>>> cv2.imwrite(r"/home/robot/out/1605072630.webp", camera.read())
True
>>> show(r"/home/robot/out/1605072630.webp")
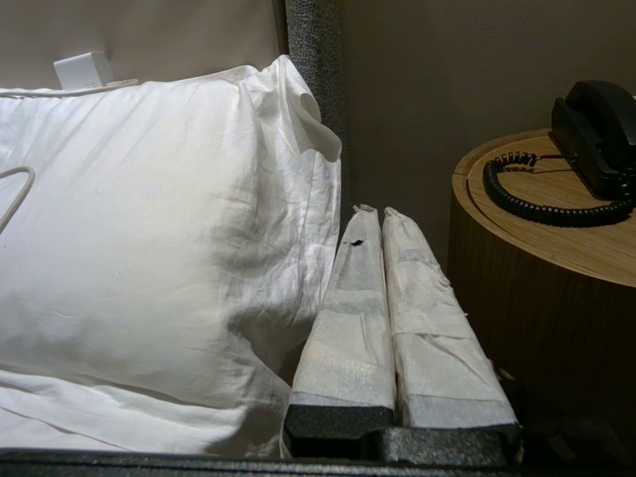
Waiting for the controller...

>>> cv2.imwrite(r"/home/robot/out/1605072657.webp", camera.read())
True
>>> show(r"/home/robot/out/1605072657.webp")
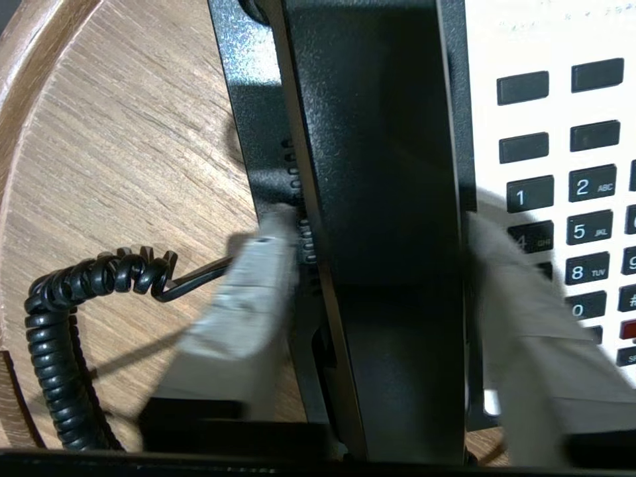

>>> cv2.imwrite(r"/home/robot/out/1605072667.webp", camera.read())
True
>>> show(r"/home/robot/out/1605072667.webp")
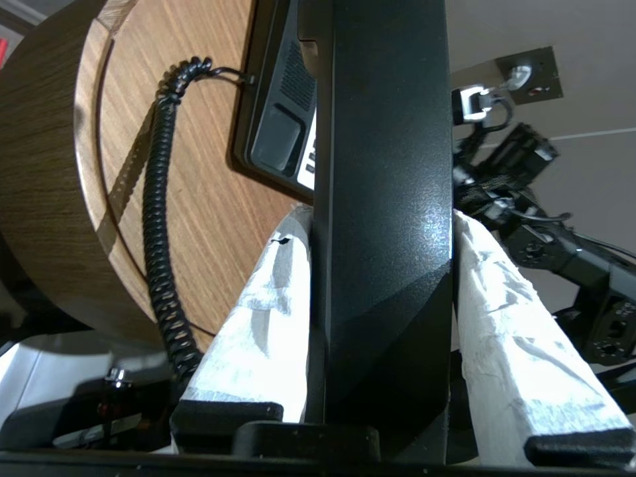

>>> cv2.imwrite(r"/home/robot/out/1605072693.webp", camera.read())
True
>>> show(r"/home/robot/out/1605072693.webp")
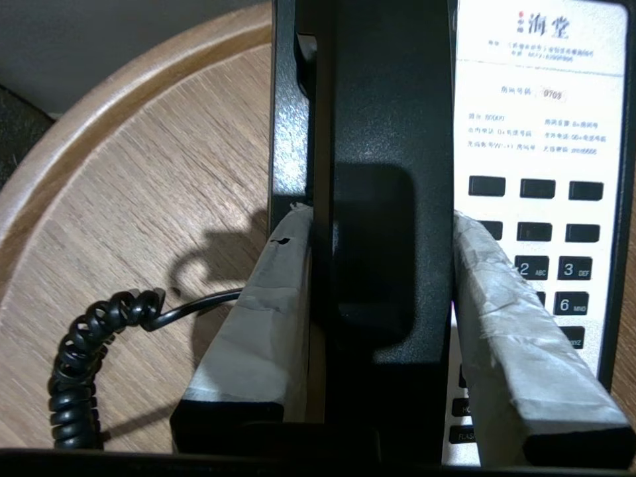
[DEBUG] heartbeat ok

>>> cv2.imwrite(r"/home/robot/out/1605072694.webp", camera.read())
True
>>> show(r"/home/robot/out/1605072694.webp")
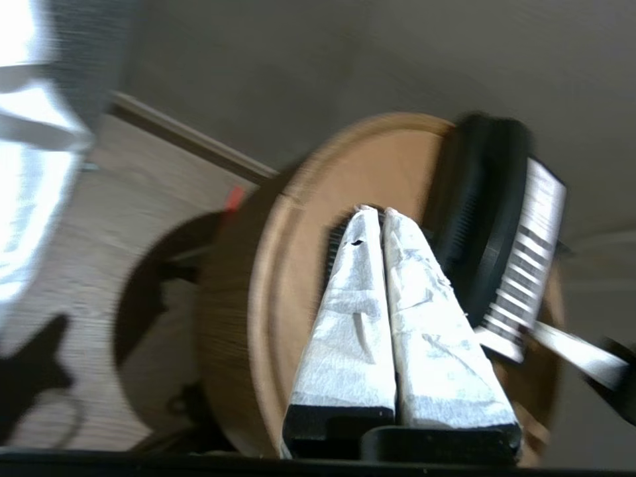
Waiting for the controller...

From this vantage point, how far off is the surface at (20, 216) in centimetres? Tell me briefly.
Roughly 22.9 cm from the viewpoint.

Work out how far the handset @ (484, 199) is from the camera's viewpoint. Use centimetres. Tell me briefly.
Depth: 38.2 cm.

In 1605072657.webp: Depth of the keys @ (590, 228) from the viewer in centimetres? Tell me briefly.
It's about 14.1 cm away.

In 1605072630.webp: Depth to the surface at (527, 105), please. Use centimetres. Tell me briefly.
Maybe 69.5 cm.

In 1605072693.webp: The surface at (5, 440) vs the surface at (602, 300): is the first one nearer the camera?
no

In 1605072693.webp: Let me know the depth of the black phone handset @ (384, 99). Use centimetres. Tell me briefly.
Close to 9.6 cm.

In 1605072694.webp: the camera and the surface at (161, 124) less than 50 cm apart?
no

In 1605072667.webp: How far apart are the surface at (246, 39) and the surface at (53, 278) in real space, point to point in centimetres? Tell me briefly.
Approximately 27.7 cm.

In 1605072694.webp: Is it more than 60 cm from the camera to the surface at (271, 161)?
yes

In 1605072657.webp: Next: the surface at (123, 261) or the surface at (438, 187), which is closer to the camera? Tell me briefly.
I'd say the surface at (438, 187).

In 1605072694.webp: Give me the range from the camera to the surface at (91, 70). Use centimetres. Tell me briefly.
It's roughly 28.7 cm from the lens.

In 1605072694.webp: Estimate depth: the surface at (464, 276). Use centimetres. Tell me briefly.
About 36.2 cm from the camera.

